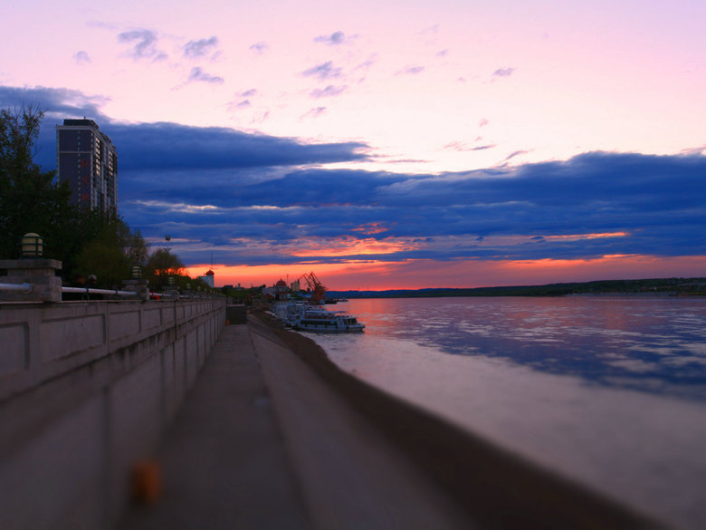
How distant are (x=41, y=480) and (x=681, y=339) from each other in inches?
2675

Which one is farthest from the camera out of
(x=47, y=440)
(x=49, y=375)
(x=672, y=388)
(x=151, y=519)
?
(x=672, y=388)

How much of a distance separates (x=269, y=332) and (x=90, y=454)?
234 feet

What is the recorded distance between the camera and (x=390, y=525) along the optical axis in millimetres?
8929

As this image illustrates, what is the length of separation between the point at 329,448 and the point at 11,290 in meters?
8.73

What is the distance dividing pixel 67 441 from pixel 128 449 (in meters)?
1.28

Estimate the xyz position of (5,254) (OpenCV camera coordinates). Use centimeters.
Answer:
(-2427, -75, 3636)

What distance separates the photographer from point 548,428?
74.5 feet

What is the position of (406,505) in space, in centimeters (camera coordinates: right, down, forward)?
(123, 548, 1194)

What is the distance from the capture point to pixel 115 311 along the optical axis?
12.7m

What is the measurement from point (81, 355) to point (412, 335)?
60384 millimetres

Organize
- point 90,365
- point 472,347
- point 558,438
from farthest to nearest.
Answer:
point 472,347, point 558,438, point 90,365

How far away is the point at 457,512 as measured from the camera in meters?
12.3

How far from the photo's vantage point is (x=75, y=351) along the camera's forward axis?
401 inches

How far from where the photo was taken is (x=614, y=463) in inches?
703

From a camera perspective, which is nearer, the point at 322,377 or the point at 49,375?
the point at 49,375

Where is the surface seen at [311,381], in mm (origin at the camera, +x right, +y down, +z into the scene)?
(-2404, 6816, 30452)

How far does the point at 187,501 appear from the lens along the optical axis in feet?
20.8

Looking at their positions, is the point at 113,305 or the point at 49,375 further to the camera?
the point at 113,305

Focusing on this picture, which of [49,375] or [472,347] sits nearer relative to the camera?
[49,375]

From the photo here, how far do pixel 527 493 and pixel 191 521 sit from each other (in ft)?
36.0

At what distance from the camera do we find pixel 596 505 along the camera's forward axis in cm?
1386

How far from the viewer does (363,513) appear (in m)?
9.36
